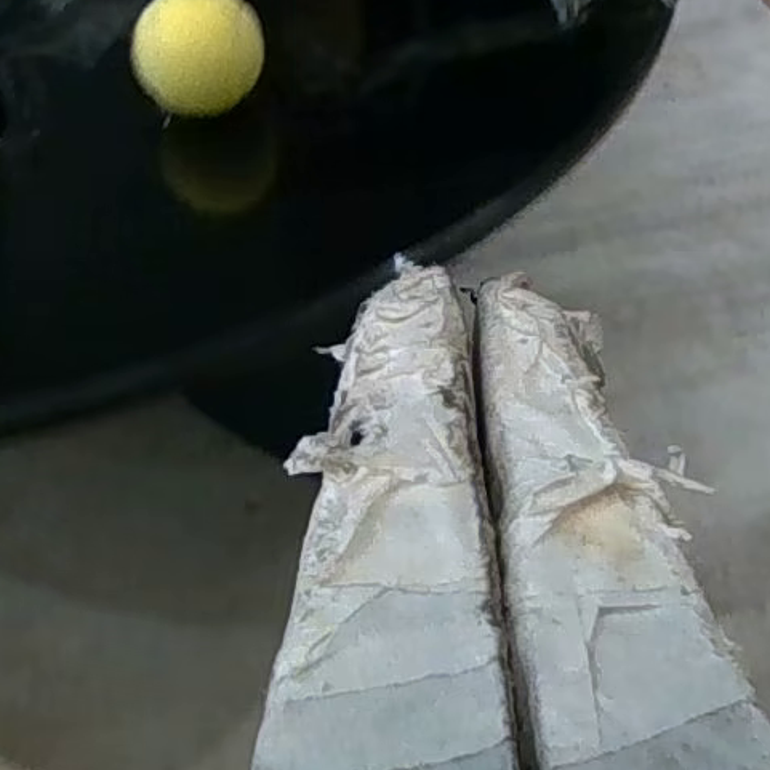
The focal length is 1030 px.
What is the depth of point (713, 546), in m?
0.84
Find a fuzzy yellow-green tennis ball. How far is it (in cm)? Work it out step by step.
Location: (199, 44)
Endpoints: (132, 48), (263, 48)
Apparent size = 263 - 132 = 131 px
Actual size ≈ 6.6 cm
Depth = focal length · actual size / apparent size = 1030 · 6.6 / 131 = 51.9 cm
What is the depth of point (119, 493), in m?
0.92
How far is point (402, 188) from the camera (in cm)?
49.7
